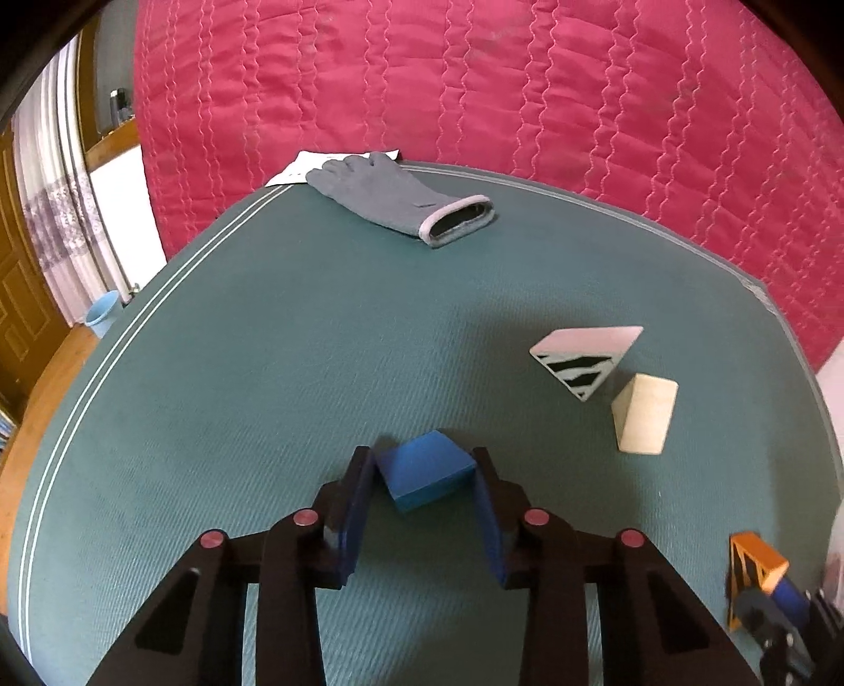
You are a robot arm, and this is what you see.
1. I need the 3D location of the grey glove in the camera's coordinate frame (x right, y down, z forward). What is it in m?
(-0.042, -0.161, 0.254)
